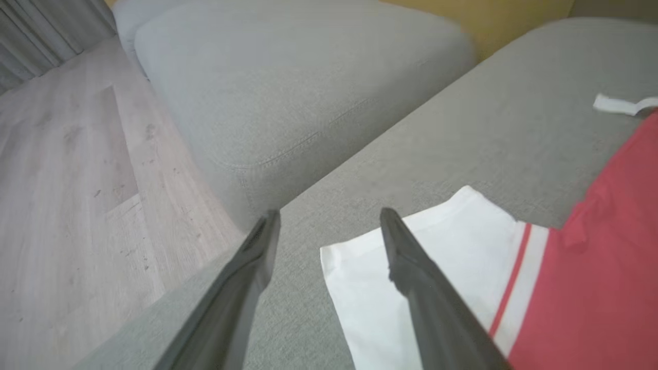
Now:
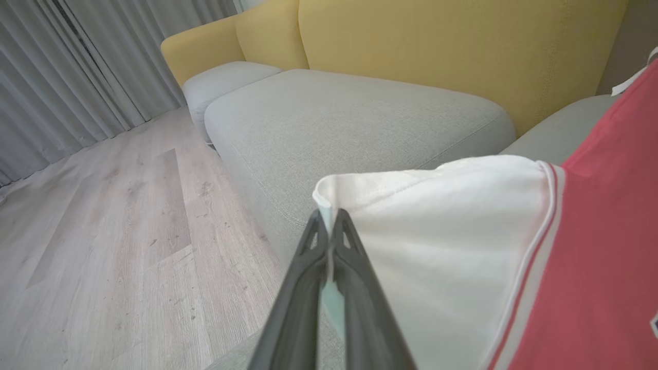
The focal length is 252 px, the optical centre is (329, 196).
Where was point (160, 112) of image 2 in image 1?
[93, 41]
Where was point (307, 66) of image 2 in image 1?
out of view
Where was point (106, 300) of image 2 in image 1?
[54, 257]
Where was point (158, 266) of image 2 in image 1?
[105, 218]
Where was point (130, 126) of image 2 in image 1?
[60, 61]
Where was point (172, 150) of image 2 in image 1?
[110, 88]
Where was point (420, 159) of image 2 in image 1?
[366, 90]
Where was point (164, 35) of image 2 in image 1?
out of view
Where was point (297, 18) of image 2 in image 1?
out of view
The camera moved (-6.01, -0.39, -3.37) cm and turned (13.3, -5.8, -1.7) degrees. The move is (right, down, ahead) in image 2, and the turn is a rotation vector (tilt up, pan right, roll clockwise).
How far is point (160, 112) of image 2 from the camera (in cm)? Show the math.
Same point in image 1: (93, 41)
Lens distortion: too large to triangulate
Depth ≈ 278.6 cm
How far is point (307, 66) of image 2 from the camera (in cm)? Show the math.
Same point in image 1: out of view, so can't triangulate
Depth ≈ 134.5 cm
